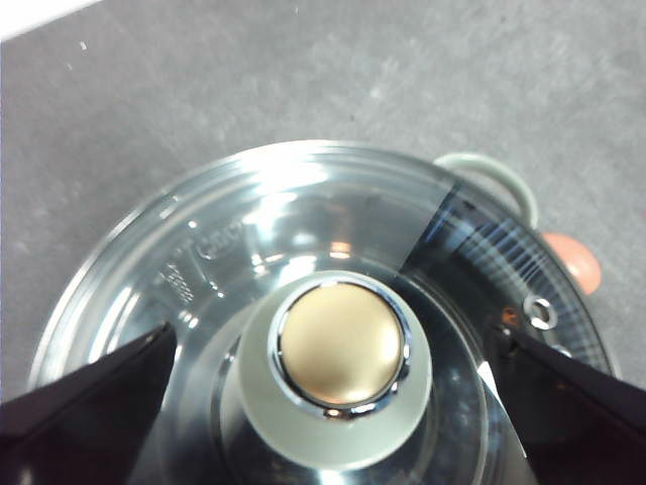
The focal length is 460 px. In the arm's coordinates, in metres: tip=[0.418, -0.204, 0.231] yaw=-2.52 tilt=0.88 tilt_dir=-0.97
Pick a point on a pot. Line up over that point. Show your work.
Pot: pixel (495, 177)
Going straight down, the gripper lands at: (332, 372)
Gap right in the picture ≈ 0.096 m
Gap up in the picture ≈ 0.127 m
Picture right, in the arm's axes = (cos(yaw), sin(yaw)) = (cos(-2.52), sin(-2.52)) = (-0.813, -0.582)
Picture up, in the arm's axes = (-sin(yaw), cos(yaw)) = (0.582, -0.813)
Move = gap right × picture right + gap up × picture up = 0.096 × (-0.813, -0.582) + 0.127 × (0.582, -0.813) = (-0.004, -0.159) m
New position = tip + move = (0.418, -0.204) + (-0.004, -0.159) = (0.414, -0.363) m
Length of the move = √((-0.004)² + (-0.159)²) = 0.159 m
Already lined up (within 0.02 m)? 0.159 ≥ 0.02, so no
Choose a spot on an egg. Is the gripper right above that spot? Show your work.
Egg: pixel (577, 261)
Going straight down, the gripper lands at: (332, 372)
Gap right in the picture ≈ 0.184 m
Gap up in the picture ≈ 0.119 m
Picture right, in the arm's axes = (cos(yaw), sin(yaw)) = (cos(-2.52), sin(-2.52)) = (-0.813, -0.582)
Picture up, in the arm's axes = (-sin(yaw), cos(yaw)) = (0.582, -0.813)
Move = gap right × picture right + gap up × picture up = 0.184 × (-0.813, -0.582) + 0.119 × (0.582, -0.813) = (-0.080, -0.204) m
New position = tip + move = (0.418, -0.204) + (-0.080, -0.204) = (0.338, -0.408) m
Length of the move = √((-0.080)² + (-0.204)²) = 0.219 m
Lined up (within 0.02 m)? 0.219 ≥ 0.02, so no
